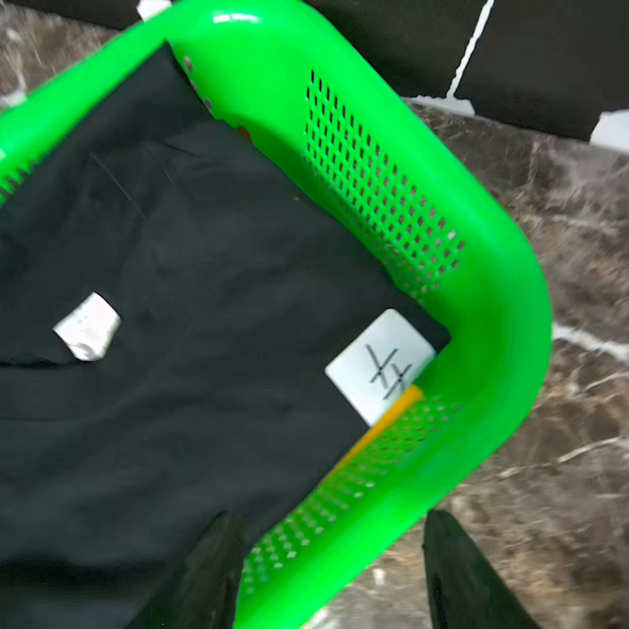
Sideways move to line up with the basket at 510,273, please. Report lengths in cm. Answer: right: 7.9
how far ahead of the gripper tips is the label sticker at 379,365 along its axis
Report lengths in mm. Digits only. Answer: 85
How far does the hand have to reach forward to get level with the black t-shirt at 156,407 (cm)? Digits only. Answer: 8.4
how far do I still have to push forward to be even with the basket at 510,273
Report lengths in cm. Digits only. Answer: 8.6
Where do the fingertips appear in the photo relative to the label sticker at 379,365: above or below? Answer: below
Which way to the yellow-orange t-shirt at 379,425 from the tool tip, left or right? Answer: right
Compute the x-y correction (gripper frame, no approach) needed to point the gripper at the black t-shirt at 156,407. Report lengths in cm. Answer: left: 9.2, then down: 3.3
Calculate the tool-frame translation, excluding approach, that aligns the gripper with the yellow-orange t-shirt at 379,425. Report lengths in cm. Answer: right: 2.5, then down: 3.6
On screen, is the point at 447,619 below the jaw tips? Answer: yep
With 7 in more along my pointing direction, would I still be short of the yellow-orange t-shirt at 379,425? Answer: nope
